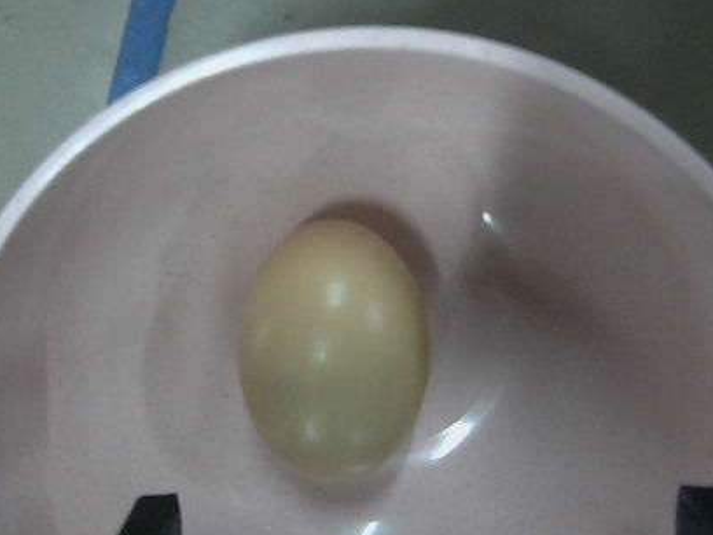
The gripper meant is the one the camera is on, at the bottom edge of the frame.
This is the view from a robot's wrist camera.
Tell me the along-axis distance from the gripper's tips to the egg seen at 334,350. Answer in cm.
1.1 centimetres
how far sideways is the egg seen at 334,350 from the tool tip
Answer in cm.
1.8 centimetres left
